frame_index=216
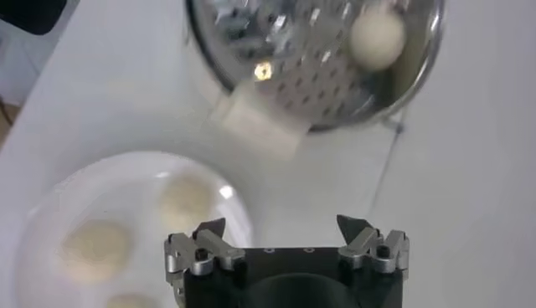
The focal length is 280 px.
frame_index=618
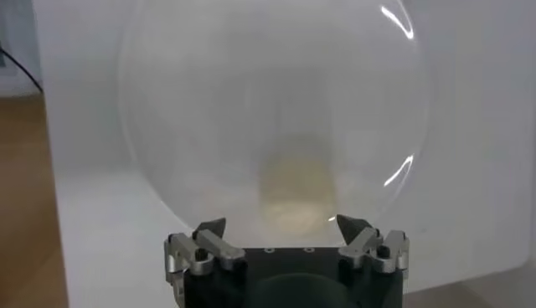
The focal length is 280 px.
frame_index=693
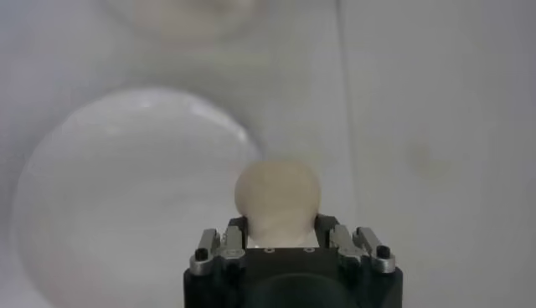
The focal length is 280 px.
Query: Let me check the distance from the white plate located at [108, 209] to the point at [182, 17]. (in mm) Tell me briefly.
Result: The distance is about 296 mm.
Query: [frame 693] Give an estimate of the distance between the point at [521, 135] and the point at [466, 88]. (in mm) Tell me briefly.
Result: About 92 mm apart.
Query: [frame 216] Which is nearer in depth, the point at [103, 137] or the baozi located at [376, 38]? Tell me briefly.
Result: The baozi located at [376, 38].
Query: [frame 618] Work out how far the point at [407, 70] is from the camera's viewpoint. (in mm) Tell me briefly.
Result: Close to 298 mm.
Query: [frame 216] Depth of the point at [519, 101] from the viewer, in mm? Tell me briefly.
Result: About 704 mm.
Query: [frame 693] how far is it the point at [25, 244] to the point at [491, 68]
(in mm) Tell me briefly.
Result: Around 605 mm.
